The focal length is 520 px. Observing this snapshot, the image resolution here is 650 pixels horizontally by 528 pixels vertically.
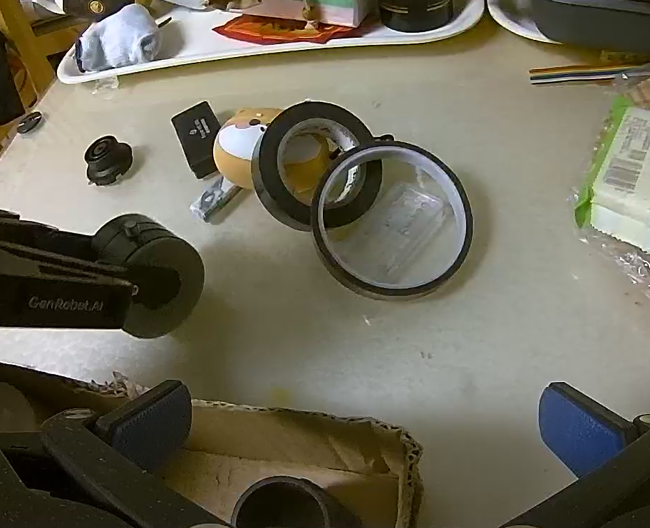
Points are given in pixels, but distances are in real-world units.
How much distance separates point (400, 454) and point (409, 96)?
0.884 ft

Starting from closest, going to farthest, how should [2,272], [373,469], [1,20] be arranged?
[2,272] < [373,469] < [1,20]

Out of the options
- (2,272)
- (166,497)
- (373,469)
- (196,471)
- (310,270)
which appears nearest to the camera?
(166,497)

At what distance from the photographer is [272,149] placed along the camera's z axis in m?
0.28

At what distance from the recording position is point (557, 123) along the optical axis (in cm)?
32.2

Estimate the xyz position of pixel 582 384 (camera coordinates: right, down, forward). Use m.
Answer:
(0.119, 0.057, 0.225)

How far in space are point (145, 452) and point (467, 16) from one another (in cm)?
39.8

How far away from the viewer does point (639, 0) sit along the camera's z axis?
272mm

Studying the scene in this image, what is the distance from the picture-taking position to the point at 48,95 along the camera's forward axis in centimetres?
50.0

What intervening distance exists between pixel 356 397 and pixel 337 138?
0.15 meters

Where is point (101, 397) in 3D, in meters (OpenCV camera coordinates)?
(-0.092, 0.054, 0.201)

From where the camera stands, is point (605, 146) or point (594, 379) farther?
point (605, 146)

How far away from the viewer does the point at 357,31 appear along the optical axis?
417 mm

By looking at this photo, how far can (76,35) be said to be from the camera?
81.8cm

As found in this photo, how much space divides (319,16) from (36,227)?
0.932ft

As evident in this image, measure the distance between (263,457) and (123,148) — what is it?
263 mm

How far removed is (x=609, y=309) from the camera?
0.24m

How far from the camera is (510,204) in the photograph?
29.3 cm

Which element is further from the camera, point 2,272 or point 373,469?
point 373,469

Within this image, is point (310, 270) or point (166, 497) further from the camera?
point (310, 270)

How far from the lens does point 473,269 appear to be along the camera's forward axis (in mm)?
275

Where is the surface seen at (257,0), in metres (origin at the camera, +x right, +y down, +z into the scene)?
(-0.058, -0.213, 0.396)

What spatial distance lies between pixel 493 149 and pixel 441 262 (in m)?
0.09
